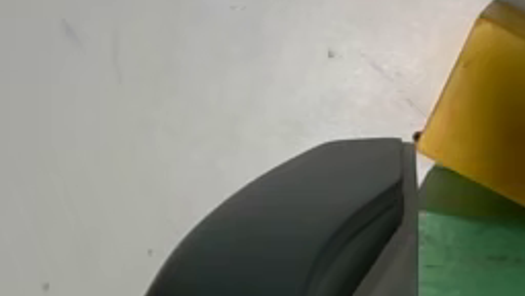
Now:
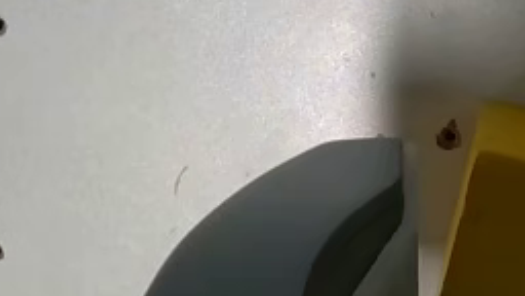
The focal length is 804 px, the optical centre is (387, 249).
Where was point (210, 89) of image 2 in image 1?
out of view
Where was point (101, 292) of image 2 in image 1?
[212, 4]
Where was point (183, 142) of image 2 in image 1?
out of view
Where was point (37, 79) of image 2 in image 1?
out of view
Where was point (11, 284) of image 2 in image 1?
out of view
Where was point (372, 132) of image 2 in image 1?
out of view
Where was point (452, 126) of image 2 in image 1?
out of view
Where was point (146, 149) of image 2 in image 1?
out of view
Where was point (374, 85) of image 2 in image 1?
out of view
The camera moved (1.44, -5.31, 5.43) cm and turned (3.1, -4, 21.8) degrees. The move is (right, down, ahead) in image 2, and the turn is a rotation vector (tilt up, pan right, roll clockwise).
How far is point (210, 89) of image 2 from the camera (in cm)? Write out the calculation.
Same point in image 1: out of view, so can't triangulate
Estimated depth ≈ 18.6 cm
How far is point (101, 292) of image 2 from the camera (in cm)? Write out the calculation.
Same point in image 1: (212, 4)
Lens distortion: small
With the camera's turn undone = (212, 4) rotated by (-3.1, 4, -21.8) degrees = (203, 123)
Shift in y = 123 − 292 = -169 px
Pixels from centre = 123 − 249 = -126 px
Depth = (focal length × move down − pixels from centre × move ahead) / shift = (804 × (-5.31) − (-126) × 5.43) / (-169) = (-4269.24 − (-684.18)) / (-169) = -3585.06 / (-169) = 21.2 cm
